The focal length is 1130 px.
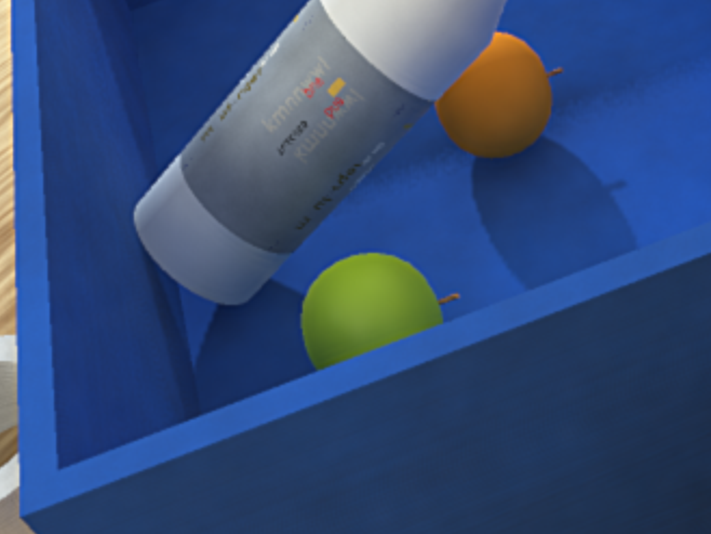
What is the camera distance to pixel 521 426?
1.163 feet

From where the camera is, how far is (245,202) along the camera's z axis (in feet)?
1.79

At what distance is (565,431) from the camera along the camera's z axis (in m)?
0.36

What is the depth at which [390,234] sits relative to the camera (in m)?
0.62

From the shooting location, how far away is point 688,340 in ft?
1.14

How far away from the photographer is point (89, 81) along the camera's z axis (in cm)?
61.0
